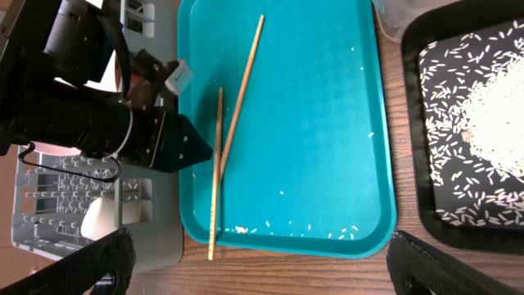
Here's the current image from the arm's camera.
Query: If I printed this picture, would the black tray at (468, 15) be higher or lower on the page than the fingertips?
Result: higher
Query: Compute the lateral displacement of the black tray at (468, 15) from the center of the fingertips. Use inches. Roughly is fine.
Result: 7 inches right
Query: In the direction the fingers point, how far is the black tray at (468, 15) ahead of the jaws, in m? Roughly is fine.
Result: roughly 0.17 meters
